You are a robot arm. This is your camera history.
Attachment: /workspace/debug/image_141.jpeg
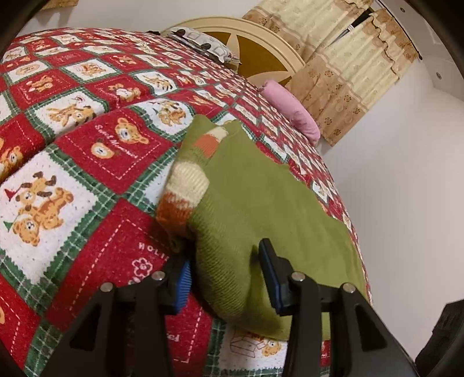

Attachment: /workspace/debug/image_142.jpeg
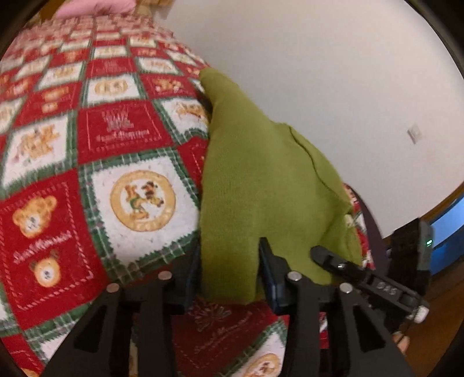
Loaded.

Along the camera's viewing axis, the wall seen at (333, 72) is 28.0 inches out.
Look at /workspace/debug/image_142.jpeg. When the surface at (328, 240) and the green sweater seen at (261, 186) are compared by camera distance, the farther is the surface at (328, 240).
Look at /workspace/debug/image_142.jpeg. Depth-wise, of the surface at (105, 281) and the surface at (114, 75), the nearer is the surface at (105, 281).
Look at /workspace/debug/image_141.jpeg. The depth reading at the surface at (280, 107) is 39.3 inches.
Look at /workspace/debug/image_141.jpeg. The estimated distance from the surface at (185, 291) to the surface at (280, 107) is 46.3 inches.
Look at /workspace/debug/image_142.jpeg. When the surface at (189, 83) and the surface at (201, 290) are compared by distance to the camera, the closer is the surface at (201, 290).
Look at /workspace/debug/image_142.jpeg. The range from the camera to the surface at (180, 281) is 2.9 inches.
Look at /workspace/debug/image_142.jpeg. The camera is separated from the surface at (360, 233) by 11.3 inches.
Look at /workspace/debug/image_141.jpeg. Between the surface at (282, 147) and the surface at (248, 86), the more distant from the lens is the surface at (248, 86).
